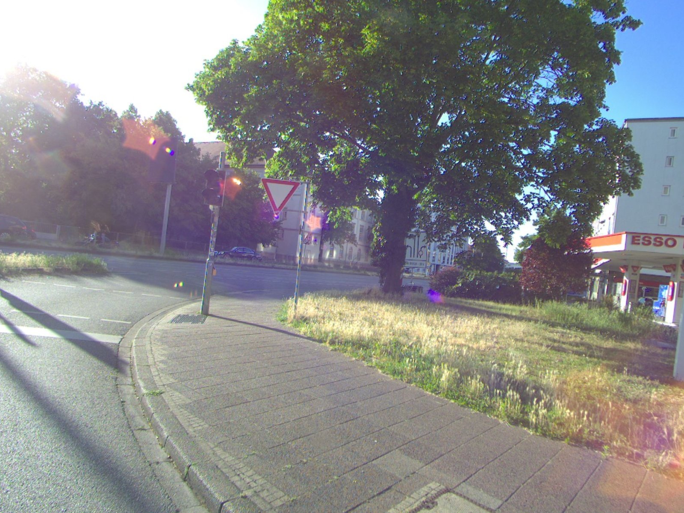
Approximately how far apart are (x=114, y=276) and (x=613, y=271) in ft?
146

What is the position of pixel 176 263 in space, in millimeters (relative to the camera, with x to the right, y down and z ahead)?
(-9825, 430, 25472)

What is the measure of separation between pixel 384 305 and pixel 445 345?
5.86 meters

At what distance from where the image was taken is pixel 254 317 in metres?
9.38

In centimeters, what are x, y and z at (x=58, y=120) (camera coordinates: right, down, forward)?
(-3034, -1404, 4662)

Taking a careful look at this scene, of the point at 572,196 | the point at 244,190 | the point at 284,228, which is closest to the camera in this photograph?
the point at 572,196

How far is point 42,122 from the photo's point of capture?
2055 inches

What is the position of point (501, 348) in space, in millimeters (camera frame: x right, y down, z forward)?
(2859, 1588, 7423)

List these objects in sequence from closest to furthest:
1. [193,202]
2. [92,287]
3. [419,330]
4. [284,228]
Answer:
[419,330] → [92,287] → [193,202] → [284,228]

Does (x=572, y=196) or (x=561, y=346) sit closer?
(x=561, y=346)

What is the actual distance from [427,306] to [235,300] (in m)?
6.17

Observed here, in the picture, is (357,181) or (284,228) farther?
(284,228)

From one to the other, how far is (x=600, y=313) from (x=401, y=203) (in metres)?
7.84

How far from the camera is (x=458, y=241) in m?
11.9

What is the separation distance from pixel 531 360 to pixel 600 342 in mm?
4612

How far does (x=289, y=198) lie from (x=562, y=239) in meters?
9.34

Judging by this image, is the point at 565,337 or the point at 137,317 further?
the point at 565,337

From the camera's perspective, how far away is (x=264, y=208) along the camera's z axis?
177ft

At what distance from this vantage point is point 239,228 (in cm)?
4716

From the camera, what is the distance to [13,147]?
153ft

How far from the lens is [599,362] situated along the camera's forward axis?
7027 millimetres

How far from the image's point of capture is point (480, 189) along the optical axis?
34.2ft

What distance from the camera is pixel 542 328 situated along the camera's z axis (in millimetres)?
11369
